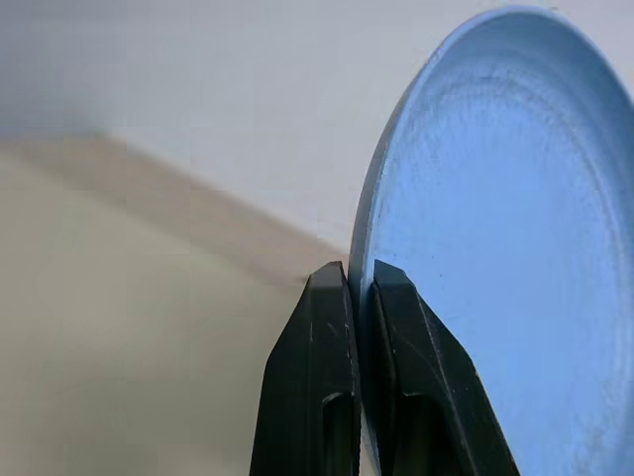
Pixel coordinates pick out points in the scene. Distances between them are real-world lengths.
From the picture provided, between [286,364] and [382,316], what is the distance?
0.020 meters

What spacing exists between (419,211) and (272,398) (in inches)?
3.09

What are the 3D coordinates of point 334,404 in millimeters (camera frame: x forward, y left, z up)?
(60, -3, -25)

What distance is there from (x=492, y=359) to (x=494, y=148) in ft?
0.250

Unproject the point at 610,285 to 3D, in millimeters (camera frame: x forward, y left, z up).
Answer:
(189, -143, -22)

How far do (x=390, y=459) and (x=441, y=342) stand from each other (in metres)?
0.022

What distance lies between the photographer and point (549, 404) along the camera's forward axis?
0.156m

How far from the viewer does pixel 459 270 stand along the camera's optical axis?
0.130 metres

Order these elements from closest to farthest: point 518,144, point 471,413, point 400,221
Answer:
point 471,413, point 400,221, point 518,144

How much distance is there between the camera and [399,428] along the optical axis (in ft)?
0.208

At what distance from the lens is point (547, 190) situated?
6.45 inches

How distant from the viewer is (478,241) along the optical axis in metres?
0.136

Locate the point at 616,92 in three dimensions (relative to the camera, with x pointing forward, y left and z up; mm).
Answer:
(169, -131, 65)

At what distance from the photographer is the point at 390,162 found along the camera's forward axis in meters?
0.088

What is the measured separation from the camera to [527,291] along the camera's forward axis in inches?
6.00

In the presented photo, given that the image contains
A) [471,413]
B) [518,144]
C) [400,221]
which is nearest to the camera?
[471,413]

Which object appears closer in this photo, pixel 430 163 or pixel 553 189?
pixel 430 163

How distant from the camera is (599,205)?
0.186 metres

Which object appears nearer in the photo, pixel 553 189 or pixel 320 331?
pixel 320 331

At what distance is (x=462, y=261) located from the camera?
13.1cm

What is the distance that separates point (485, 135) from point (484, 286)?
0.054 metres

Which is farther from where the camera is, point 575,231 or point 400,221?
point 575,231

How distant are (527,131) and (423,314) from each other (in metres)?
0.120
